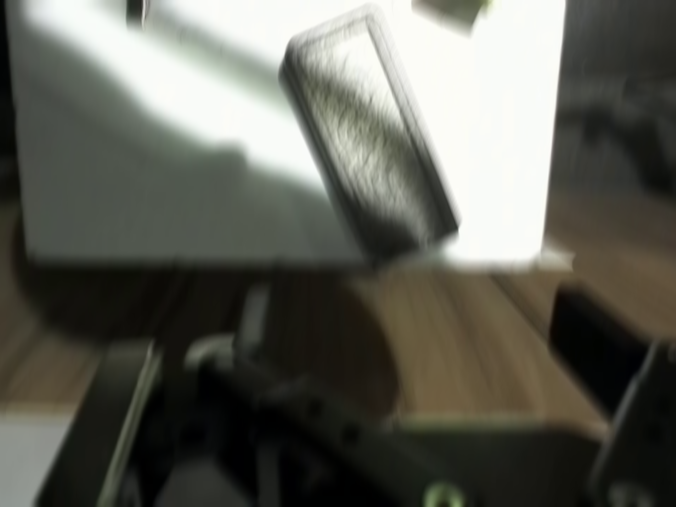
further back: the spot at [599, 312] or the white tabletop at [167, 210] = The white tabletop at [167, 210]
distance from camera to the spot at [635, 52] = 13.1 inches
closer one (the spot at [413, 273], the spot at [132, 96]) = The spot at [132, 96]
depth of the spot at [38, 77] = 11.0 inches
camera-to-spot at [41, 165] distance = 11.3 inches
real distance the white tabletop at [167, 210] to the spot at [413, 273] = 19.9 inches
